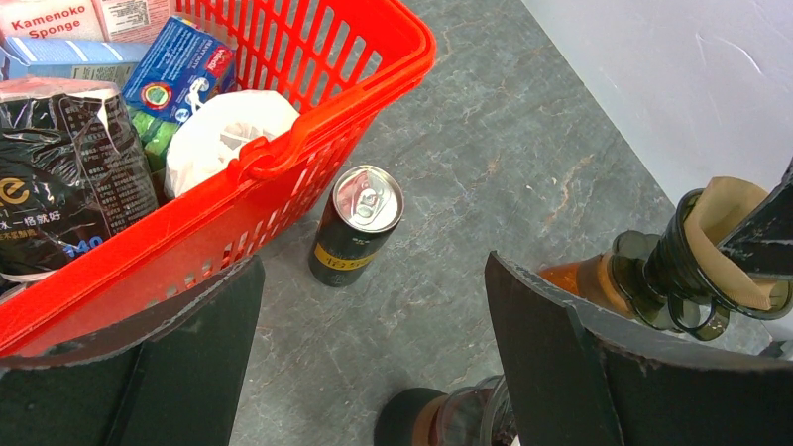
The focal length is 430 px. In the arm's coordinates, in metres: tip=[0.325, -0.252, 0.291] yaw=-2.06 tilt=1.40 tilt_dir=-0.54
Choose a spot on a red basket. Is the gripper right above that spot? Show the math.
Red basket: at (365, 17)
Spot straight below the gripper: (291, 379)
Error right in the picture ≈ 0.006 m
Error up in the picture ≈ 0.197 m
Picture right, in the arm's axes = (cos(yaw), sin(yaw)) = (cos(-2.06), sin(-2.06)) = (-0.470, -0.883)
Picture up, in the arm's axes = (-sin(yaw), cos(yaw)) = (0.883, -0.470)
Move = error right × picture right + error up × picture up = 0.006 × (-0.470, -0.883) + 0.197 × (0.883, -0.470) = (0.171, -0.098) m
Goal = tip + move = (0.325, -0.252) + (0.171, -0.098) = (0.496, -0.350) m
Distance to move = √(0.171² + (-0.098)²) = 0.197 m
Lined up (within 0.02 m)? 0.197 ≥ 0.02, so no
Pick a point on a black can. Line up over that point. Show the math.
Black can: at (365, 205)
Spot straight below the gripper: (291, 379)
Error right in the picture ≈ 0.028 m
Error up in the picture ≈ 0.101 m
Picture right, in the arm's axes = (cos(yaw), sin(yaw)) = (cos(-2.06), sin(-2.06)) = (-0.470, -0.883)
Picture up, in the arm's axes = (-sin(yaw), cos(yaw)) = (0.883, -0.470)
Move = error right × picture right + error up × picture up = 0.028 × (-0.470, -0.883) + 0.101 × (0.883, -0.470) = (0.076, -0.072) m
Goal = tip + move = (0.325, -0.252) + (0.076, -0.072) = (0.401, -0.324) m
Distance to move = √(0.076² + (-0.072)²) = 0.105 m
Lined up before moving (within 0.02 m)? 0.105 ≥ 0.02, so no
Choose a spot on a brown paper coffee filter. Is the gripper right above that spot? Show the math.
Brown paper coffee filter: at (733, 196)
Spot straight below the gripper: (291, 379)
Error right in the picture ≈ 0.295 m
Error up in the picture ≈ 0.110 m
Picture right, in the arm's axes = (cos(yaw), sin(yaw)) = (cos(-2.06), sin(-2.06)) = (-0.470, -0.883)
Picture up, in the arm's axes = (-sin(yaw), cos(yaw)) = (0.883, -0.470)
Move = error right × picture right + error up × picture up = 0.295 × (-0.470, -0.883) + 0.110 × (0.883, -0.470) = (-0.042, -0.312) m
Goal = tip + move = (0.325, -0.252) + (-0.042, -0.312) = (0.283, -0.564) m
Distance to move = √((-0.042)² + (-0.312)²) = 0.315 m
Lined up (within 0.02 m)? 0.315 ≥ 0.02, so no
